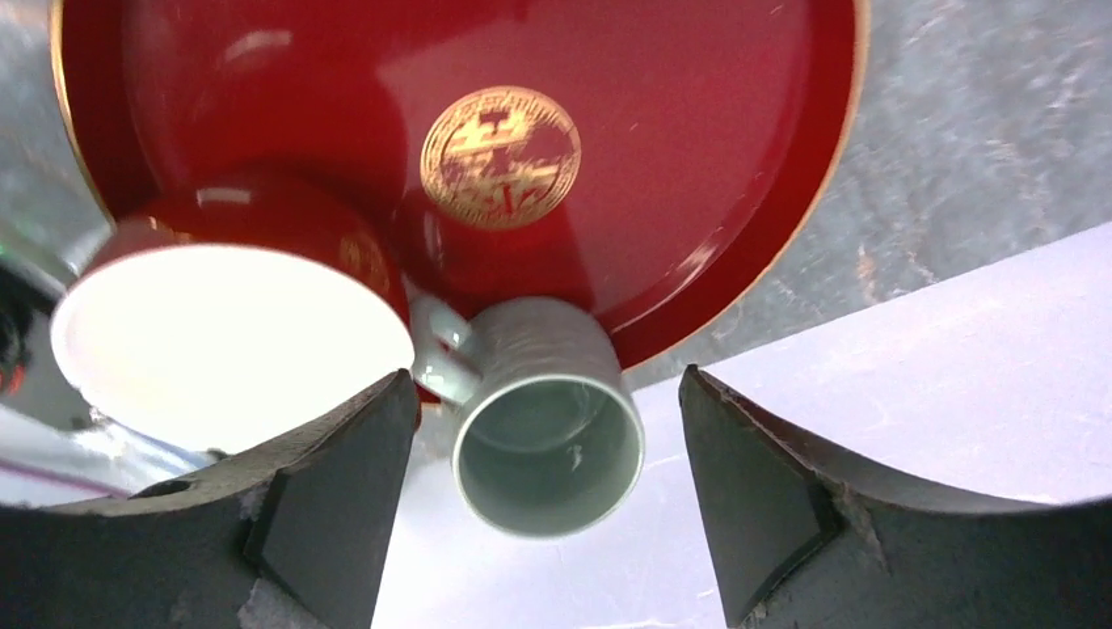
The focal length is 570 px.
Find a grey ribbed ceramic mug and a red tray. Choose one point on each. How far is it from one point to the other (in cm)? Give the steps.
Grey ribbed ceramic mug: pixel (519, 366), depth ~ 25.3 cm
Red tray: pixel (581, 147), depth ~ 25.8 cm
Gap in the image plane ~ 10.3 cm
Depth gap = 25.8 - 25.3 = 0.5 cm
Distance = sqrt(gap in the image plane**2 + depth gap**2) = sqrt(10.3**2 + 0.5**2) = 10.3 cm
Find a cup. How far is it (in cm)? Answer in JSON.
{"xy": [230, 317], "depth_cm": 18.3}
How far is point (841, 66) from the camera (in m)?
0.230
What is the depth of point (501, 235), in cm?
28.6
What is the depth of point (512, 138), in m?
0.247
